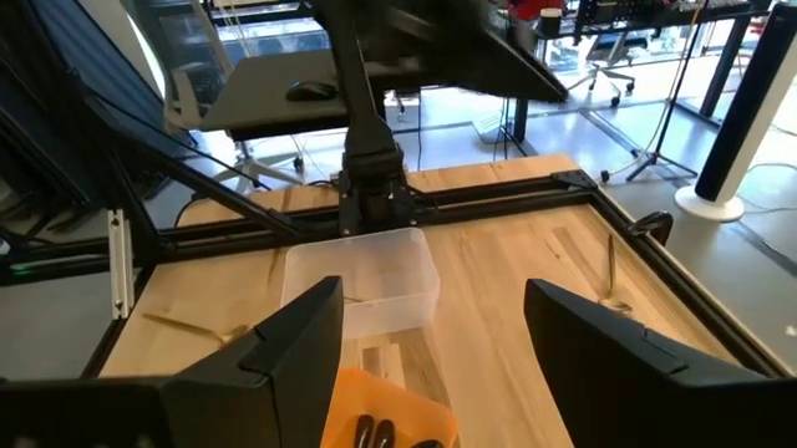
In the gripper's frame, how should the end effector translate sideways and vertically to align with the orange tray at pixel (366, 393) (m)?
The gripper should go 0.051 m to the left and 0.247 m down.

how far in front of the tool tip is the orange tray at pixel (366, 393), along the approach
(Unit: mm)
Approx. 222 mm.

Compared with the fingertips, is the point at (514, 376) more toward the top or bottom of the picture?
The point at (514, 376) is nearer the bottom of the picture than the fingertips.

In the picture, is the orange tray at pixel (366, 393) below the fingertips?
Yes.

